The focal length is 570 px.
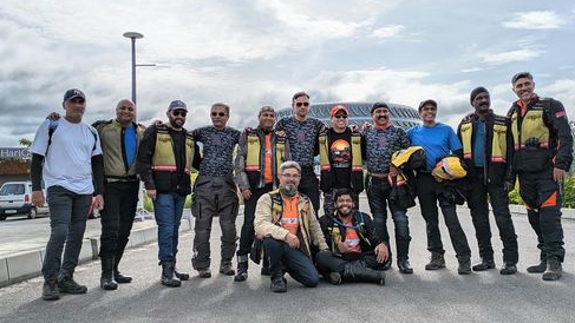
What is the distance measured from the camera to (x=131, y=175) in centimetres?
642

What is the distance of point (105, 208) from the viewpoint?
6.32m

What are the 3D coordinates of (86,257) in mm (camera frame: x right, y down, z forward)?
(-2968, 1426, 8597)

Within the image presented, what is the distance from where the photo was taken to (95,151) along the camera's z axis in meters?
6.10

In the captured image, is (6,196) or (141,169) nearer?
(141,169)

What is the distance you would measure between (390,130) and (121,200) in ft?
10.6

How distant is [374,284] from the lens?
586 centimetres

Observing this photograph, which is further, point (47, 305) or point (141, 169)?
point (141, 169)

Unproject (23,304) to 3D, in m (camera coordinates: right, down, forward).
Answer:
(-2.46, 1.34, 5.43)

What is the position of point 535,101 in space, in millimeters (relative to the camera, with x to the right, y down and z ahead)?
(2832, -681, 6408)

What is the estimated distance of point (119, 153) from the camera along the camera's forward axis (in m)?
6.43

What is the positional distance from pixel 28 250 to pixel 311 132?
416 centimetres

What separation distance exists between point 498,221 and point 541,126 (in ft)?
3.93

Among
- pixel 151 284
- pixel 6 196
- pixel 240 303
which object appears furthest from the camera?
pixel 6 196

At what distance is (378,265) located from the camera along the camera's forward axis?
6174mm

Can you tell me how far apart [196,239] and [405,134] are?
2.82 m

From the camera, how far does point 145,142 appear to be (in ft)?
21.0

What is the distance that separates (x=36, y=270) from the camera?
7.26m

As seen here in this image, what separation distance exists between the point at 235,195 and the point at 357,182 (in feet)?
4.88

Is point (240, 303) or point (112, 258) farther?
point (112, 258)

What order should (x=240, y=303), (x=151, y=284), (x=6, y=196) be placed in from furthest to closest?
1. (x=6, y=196)
2. (x=151, y=284)
3. (x=240, y=303)

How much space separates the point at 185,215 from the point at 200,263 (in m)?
11.0

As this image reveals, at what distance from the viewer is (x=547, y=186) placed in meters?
6.28
